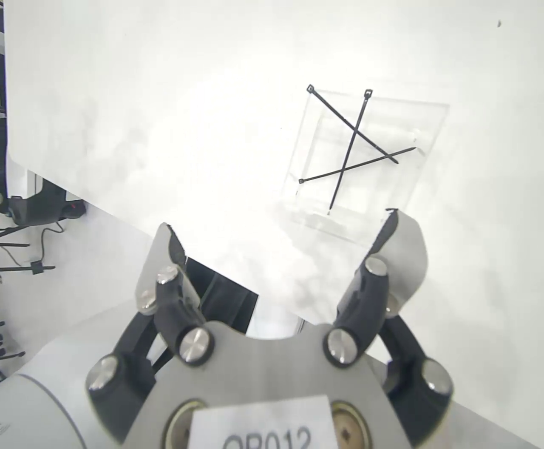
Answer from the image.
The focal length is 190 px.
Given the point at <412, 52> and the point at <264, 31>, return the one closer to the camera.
The point at <412, 52>.
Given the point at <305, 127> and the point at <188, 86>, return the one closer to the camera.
The point at <305, 127>.
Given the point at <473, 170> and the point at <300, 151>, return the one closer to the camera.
The point at <473, 170>.
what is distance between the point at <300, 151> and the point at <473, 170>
About 141mm.
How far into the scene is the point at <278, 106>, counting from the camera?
About 205mm.
